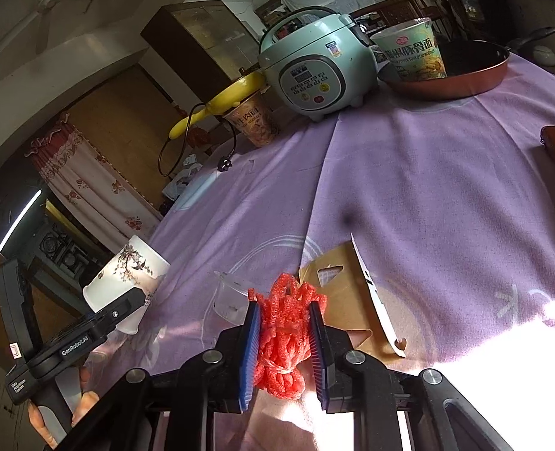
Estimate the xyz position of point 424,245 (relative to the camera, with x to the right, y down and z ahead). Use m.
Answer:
(0.108, 0.013, 0.164)

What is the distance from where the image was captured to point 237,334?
9.3cm

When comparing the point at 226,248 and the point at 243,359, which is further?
the point at 226,248

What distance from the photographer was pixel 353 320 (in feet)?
0.51

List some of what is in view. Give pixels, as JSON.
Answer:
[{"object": "clear plastic cup", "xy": [230, 301]}]

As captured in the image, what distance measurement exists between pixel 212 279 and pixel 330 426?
0.23 m

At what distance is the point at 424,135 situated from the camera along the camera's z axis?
0.814ft

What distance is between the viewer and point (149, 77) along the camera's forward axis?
209.5 centimetres

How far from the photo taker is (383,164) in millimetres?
260

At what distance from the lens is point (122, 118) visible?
1823mm

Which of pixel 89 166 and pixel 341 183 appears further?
pixel 89 166

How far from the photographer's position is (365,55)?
14.07 inches

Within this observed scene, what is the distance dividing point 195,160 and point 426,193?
6.816 ft

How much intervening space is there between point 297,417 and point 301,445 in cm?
2.0

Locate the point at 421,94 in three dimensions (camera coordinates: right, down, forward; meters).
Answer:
(0.203, -0.194, 0.289)

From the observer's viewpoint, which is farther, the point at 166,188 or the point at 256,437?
the point at 166,188

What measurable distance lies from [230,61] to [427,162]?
2579mm

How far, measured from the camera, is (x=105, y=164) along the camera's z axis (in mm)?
1642
